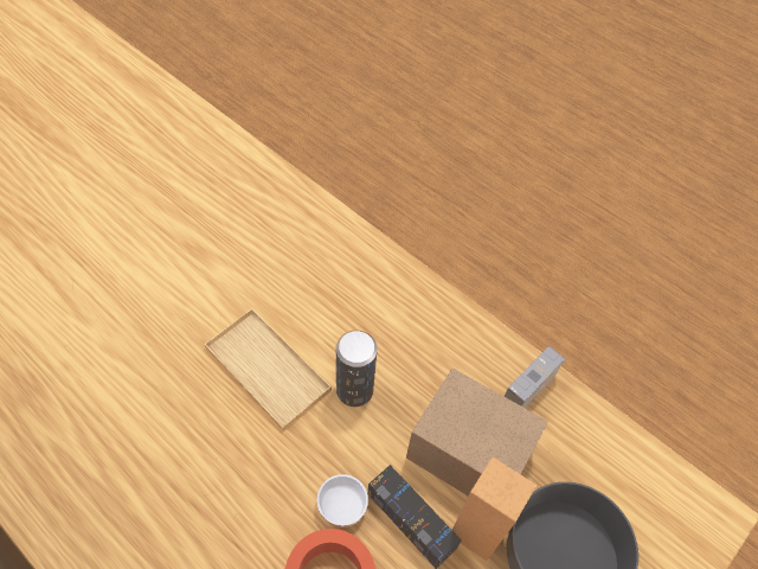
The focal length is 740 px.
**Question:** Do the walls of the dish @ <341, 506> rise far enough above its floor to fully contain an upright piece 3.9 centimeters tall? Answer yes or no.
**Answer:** no

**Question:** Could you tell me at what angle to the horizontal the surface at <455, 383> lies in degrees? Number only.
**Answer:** 0

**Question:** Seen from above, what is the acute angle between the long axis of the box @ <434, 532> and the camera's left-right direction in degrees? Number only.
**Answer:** 47

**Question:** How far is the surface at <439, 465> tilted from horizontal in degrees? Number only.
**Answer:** 90

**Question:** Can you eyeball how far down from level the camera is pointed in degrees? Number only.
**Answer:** 57

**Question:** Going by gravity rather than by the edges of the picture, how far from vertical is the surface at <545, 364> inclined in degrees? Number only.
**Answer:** 90

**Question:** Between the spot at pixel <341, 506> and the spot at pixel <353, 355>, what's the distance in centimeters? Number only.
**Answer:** 20.1

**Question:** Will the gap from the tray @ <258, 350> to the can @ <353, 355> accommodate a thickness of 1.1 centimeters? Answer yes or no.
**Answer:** no

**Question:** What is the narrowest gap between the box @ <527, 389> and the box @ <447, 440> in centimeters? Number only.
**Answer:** 2.7

